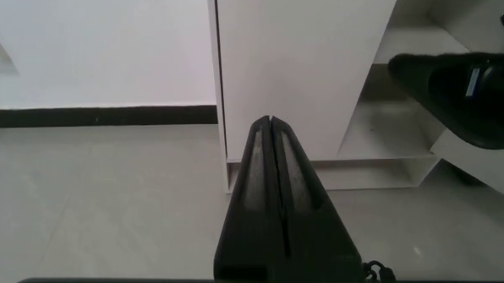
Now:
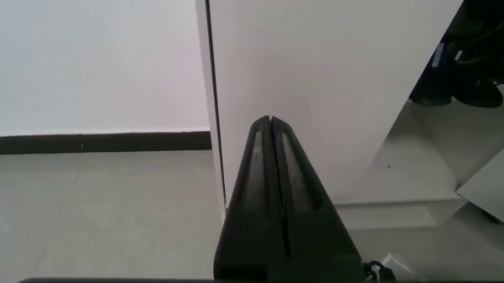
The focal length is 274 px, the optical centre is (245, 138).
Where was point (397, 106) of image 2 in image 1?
[367, 59]
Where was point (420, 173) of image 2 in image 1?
[398, 135]
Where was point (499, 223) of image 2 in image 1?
[472, 185]
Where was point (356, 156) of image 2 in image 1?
[337, 108]
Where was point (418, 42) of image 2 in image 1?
[377, 2]
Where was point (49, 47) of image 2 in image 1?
[73, 25]
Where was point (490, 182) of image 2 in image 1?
[455, 136]
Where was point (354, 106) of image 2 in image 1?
[332, 58]
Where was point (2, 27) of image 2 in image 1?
[35, 7]
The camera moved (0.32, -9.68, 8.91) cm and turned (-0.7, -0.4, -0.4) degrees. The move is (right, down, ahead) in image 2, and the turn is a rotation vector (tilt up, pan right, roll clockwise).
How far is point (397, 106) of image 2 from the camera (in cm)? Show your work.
Same point in image 1: (367, 59)
Lens distortion: small
Without the rotation = (367, 59) rotated by (0.7, 0.4, 0.4) degrees = (370, 56)
Disparity in y = 56 - 106 = -50 px
Pixels from centre = 56 - 138 = -82 px
Depth = (focal length * move down - pixels from centre * move ahead) / disparity = (274 * (-9.68) - (-82) * 8.91) / (-50) = (-2652.32 - (-730.62)) / (-50) = -1921.7 / (-50) = 38.4 cm
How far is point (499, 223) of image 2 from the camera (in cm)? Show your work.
Same point in image 1: (472, 185)
Lens distortion: too large to triangulate
Depth by eye ≈ 72.3 cm
